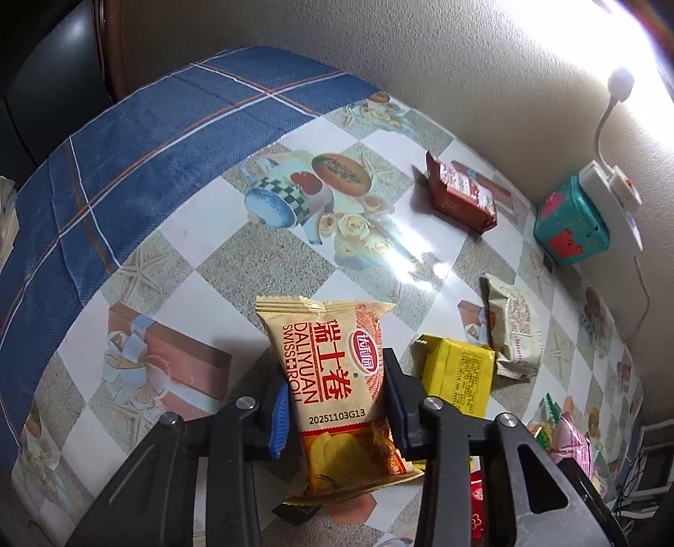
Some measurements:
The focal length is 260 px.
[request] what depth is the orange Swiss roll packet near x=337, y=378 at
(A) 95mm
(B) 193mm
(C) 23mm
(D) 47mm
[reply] A
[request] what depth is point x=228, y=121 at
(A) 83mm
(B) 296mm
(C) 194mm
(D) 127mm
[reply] C
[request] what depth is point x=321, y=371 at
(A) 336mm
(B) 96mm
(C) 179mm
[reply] B
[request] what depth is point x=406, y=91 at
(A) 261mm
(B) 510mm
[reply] A
